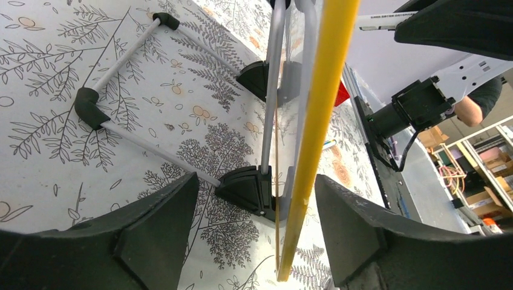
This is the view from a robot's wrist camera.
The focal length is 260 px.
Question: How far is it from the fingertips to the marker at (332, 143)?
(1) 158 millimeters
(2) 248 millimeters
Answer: 2

